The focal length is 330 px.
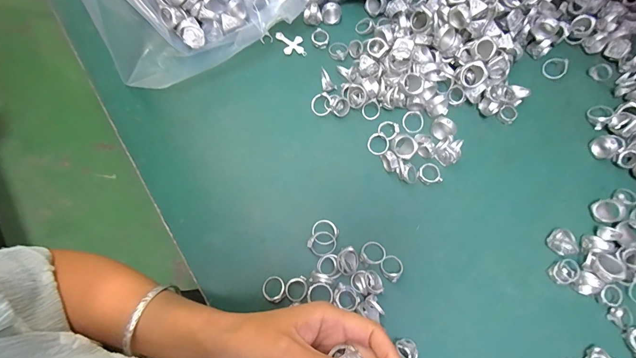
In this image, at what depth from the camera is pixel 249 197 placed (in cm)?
35.7

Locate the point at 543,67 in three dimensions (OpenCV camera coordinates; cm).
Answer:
(27.5, -13.5, 40.7)

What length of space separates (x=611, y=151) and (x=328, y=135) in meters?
0.312

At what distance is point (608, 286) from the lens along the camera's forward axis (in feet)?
1.094

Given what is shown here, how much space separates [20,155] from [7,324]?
3.946ft

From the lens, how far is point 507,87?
37.6cm

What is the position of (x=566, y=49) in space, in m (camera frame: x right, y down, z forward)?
(0.312, -0.163, 0.421)

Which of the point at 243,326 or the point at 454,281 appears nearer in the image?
the point at 243,326

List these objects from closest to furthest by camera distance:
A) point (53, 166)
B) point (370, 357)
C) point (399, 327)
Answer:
point (370, 357)
point (399, 327)
point (53, 166)

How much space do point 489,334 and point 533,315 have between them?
0.050m

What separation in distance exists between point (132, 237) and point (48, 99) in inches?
23.11

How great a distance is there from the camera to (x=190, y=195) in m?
0.351

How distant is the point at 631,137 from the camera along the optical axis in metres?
0.378

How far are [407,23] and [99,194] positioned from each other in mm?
1061

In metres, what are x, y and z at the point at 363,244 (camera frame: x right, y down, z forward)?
(0.046, 0.066, 0.340)

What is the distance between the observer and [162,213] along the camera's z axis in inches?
13.44

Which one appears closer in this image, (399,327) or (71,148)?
(399,327)

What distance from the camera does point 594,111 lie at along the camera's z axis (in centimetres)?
39.3

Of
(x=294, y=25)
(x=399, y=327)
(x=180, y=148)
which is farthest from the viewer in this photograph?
(x=294, y=25)

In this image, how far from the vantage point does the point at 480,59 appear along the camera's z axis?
35.8 cm

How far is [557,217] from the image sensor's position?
0.358 metres

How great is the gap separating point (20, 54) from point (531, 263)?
5.196ft

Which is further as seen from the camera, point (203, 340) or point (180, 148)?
point (180, 148)
